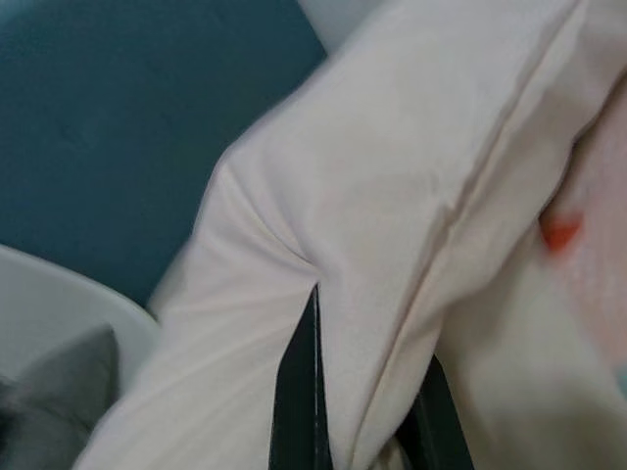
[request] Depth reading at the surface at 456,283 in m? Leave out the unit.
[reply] 0.073
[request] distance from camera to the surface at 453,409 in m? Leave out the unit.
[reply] 0.064
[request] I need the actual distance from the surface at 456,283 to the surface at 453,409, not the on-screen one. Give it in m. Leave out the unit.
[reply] 0.022
